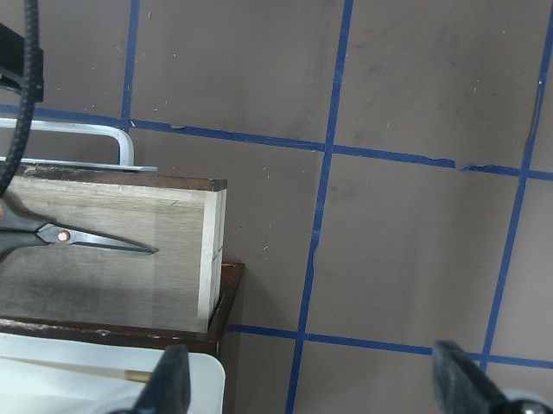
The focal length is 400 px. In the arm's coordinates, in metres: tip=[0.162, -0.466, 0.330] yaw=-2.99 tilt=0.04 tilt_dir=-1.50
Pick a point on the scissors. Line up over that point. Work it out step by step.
Scissors: pixel (23, 228)
Going straight down, the gripper lands at: (289, 237)
Error right in the image ≈ -0.236 m
Error up in the image ≈ 0.033 m
Image right, in the arm's axes = (cos(yaw), sin(yaw)) = (cos(-2.99), sin(-2.99)) = (-0.989, -0.151)
Image up, in the arm's axes = (-sin(yaw), cos(yaw)) = (0.151, -0.989)
Move = error right · image right + error up · image up = -0.236 · (-0.989, -0.151) + 0.033 · (0.151, -0.989) = (0.238, 0.003) m
Goal = tip + move = (0.162, -0.466) + (0.238, 0.003) = (0.400, -0.463) m
Distance to move = √(0.238² + 0.003²) = 0.238 m
Lined up to begin with (within 0.02 m)? 0.238 ≥ 0.02, so no
